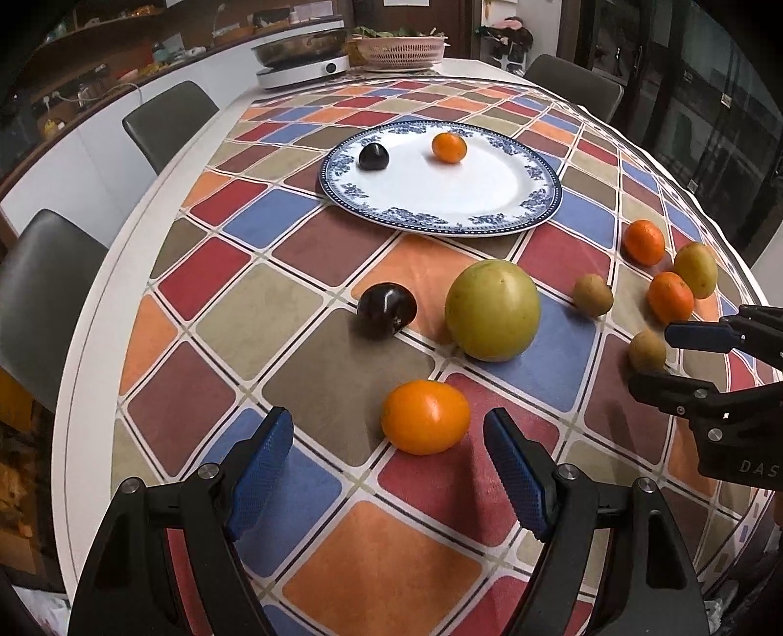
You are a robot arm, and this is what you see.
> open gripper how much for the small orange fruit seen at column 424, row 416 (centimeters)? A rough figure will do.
4
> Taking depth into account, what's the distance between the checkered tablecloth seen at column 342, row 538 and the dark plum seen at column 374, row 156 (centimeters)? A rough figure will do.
28
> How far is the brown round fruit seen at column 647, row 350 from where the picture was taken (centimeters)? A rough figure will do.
12
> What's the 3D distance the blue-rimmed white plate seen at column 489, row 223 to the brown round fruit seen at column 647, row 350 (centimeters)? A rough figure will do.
13
